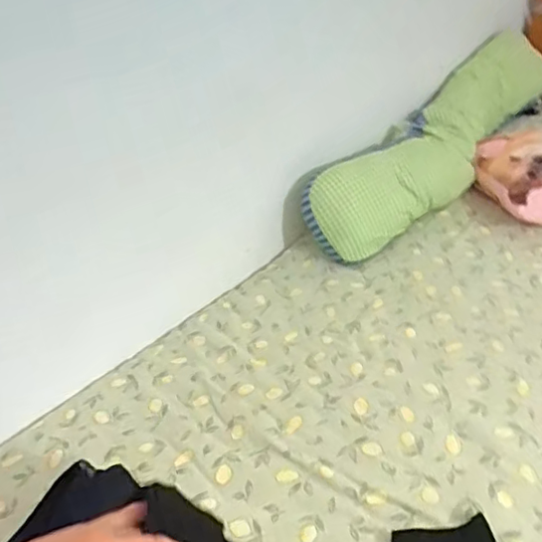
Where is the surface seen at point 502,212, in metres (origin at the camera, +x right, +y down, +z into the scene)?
(0.469, -0.119, 1.222)

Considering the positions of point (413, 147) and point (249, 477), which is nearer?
point (249, 477)

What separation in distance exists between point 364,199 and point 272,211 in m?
0.179

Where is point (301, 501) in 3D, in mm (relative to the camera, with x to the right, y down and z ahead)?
(39, 292, 768)

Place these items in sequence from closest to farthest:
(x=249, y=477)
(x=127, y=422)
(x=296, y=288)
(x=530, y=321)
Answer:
(x=249, y=477) → (x=127, y=422) → (x=530, y=321) → (x=296, y=288)

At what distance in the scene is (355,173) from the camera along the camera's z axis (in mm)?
1151

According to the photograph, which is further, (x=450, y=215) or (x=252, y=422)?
(x=450, y=215)

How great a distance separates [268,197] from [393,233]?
261mm

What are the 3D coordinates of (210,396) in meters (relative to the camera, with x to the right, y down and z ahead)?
(-0.092, 0.190, 0.910)

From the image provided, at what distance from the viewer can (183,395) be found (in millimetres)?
912

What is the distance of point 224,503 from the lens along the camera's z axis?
77.0 centimetres

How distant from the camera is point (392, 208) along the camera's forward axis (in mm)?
1169

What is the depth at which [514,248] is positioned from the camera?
44.43 inches

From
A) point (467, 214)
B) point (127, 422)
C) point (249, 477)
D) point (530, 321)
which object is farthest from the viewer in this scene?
point (467, 214)

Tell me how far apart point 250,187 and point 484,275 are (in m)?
0.443

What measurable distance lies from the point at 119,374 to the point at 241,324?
0.220 meters

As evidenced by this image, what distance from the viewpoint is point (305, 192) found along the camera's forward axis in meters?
1.118

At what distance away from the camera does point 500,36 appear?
1.394 m

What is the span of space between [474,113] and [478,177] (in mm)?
248

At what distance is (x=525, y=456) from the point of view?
789mm

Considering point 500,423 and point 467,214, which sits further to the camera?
point 467,214

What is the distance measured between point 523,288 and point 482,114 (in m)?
0.547

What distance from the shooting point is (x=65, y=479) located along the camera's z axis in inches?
27.72
